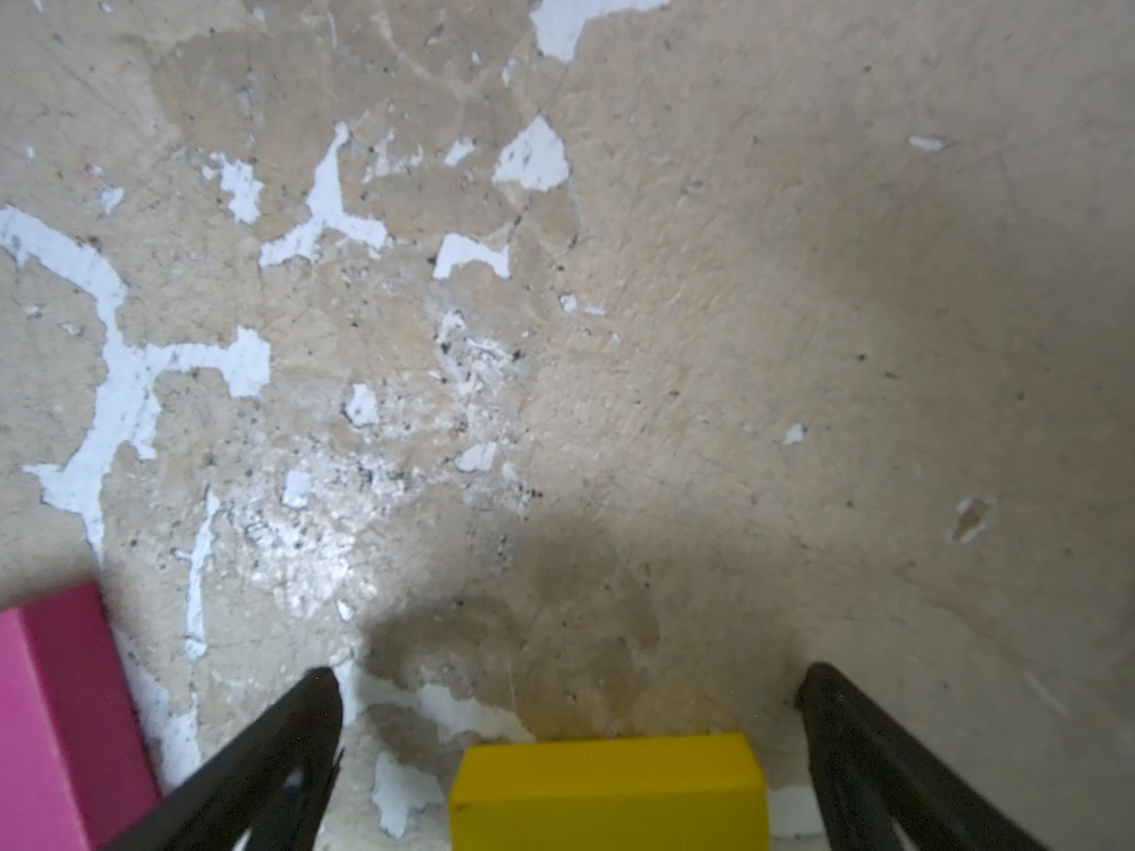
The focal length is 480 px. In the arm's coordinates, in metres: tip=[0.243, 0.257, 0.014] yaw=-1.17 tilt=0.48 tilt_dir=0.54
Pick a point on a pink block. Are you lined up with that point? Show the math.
Pink block: pixel (18, 707)
Where the gripper would land: (565, 680)
Gap right in the image ≈ -0.104 m
Gap up in the image ≈ 0.000 m
Image right, in the arm's axes = (cos(yaw), sin(yaw)) = (cos(-1.17), sin(-1.17)) = (0.390, -0.921)
Image up, in the arm's axes = (-sin(yaw), cos(yaw)) = (0.921, 0.390)
Move = gap right * image right + gap up * image up = -0.104 * (0.390, -0.921) + 0.000 * (0.921, 0.390) = (-0.041, 0.096) m
Target = tip + move = (0.243, 0.257) + (-0.041, 0.096) = (0.202, 0.353) m
Length of the move = sqrt((-0.041)^2 + 0.096^2) = 0.104 m
Lined up (within 0.02 m)? 0.104 >= 0.02, so no
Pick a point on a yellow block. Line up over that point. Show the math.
Yellow block: pixel (623, 793)
Where the gripper would land: (565, 680)
Gap right in the image ≈ 0.011 m
Gap up in the image ≈ -0.012 m
Image right, in the arm's axes = (cos(yaw), sin(yaw)) = (cos(-1.17), sin(-1.17)) = (0.390, -0.921)
Image up, in the arm's axes = (-sin(yaw), cos(yaw)) = (0.921, 0.390)
Move = gap right * image right + gap up * image up = 0.011 * (0.390, -0.921) + (-0.012) * (0.921, 0.390) = (-0.007, -0.015) m
Target = tip + move = (0.243, 0.257) + (-0.007, -0.015) = (0.236, 0.242) m
Length of the move = sqrt((-0.007)^2 + (-0.015)^2) = 0.017 m
Lined up before the move (within 0.02 m)? 0.017 < 0.02, so yes
